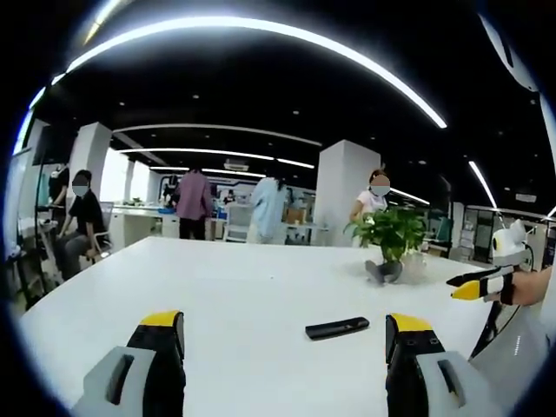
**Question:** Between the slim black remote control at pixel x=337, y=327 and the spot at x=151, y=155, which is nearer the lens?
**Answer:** The slim black remote control at pixel x=337, y=327

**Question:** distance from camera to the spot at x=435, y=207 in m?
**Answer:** 3.15 m

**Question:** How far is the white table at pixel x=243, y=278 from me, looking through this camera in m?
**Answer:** 0.58 m

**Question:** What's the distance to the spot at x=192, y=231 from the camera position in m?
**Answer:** 2.06 m

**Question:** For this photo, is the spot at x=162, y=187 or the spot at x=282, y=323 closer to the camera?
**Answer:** The spot at x=282, y=323

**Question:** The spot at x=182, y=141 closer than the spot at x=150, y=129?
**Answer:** No

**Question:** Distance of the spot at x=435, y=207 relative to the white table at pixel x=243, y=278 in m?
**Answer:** 4.35 m

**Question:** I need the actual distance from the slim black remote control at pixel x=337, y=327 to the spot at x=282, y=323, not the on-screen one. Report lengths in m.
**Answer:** 0.12 m

